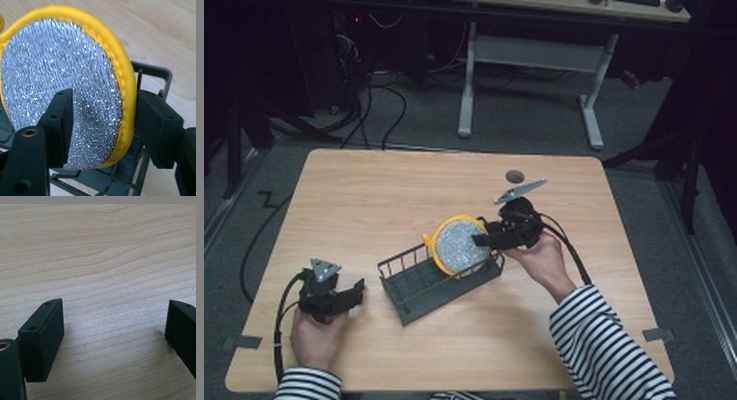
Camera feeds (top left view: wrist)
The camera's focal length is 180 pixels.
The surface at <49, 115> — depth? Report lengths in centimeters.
Around 7.6 cm
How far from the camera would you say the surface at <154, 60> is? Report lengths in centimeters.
Around 24.3 cm
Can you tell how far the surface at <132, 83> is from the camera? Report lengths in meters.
Around 0.099 m
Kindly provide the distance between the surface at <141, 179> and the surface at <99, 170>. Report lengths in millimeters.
Around 56 mm
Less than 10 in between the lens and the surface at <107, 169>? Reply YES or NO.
YES
